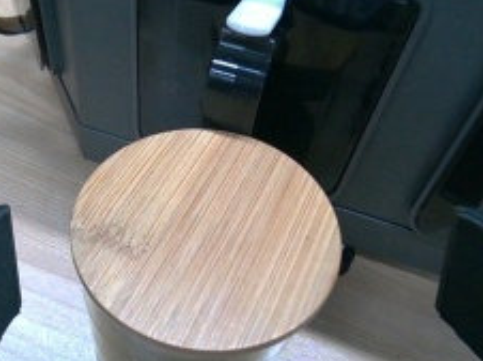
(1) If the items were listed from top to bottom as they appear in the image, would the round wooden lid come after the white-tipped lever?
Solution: Yes
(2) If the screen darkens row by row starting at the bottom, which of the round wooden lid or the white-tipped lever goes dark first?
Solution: The round wooden lid
